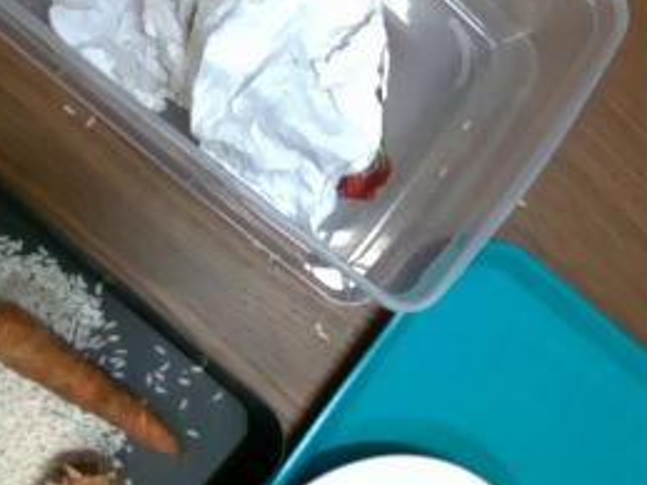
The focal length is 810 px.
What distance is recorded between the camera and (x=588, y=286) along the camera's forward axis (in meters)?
0.497

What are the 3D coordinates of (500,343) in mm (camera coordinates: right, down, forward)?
(103, 59, 479)

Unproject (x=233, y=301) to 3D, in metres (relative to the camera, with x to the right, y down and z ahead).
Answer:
(-0.049, 0.031, 0.435)

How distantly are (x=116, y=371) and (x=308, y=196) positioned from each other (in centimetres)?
13.4

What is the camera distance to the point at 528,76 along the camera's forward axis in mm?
448

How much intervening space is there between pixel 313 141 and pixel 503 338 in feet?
0.574

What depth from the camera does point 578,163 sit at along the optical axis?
0.493 m

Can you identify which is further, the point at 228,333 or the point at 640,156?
the point at 640,156

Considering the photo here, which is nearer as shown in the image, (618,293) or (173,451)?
(173,451)

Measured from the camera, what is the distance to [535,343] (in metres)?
0.485

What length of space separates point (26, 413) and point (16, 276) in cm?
6.9

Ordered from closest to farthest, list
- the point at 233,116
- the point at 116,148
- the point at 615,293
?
the point at 233,116, the point at 116,148, the point at 615,293

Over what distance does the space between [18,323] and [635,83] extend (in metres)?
0.382

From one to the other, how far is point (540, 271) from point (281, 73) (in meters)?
0.197

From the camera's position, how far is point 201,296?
429 mm

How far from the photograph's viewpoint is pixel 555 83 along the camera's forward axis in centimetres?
40.7

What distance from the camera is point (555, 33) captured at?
1.370ft

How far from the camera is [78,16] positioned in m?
0.390

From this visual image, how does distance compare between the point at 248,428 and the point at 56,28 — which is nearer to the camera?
the point at 56,28

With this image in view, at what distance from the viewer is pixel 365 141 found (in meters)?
0.397

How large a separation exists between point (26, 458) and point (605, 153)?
1.217 ft

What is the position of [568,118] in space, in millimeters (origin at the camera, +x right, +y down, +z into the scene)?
(110, -56, 368)

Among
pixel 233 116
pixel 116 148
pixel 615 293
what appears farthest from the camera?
pixel 615 293
